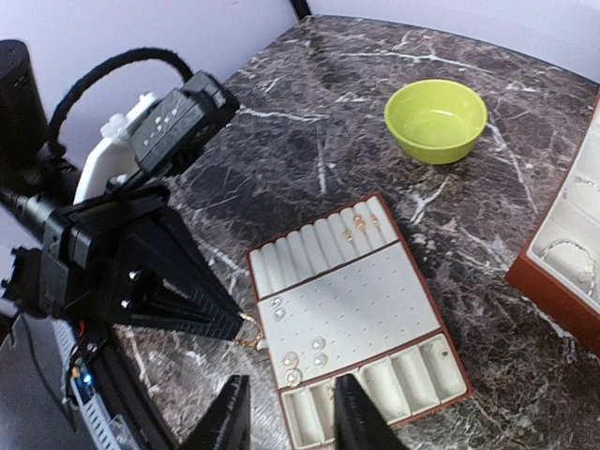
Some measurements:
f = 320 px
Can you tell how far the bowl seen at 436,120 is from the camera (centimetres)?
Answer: 34.9 centimetres.
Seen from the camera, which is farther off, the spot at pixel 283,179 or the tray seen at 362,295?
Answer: The spot at pixel 283,179.
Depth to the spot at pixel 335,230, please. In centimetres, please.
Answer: 31.7 centimetres.
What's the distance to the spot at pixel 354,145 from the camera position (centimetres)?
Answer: 39.1 centimetres.
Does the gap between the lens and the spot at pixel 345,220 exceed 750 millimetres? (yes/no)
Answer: No.
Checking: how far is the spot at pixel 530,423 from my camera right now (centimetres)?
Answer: 18.0 centimetres.
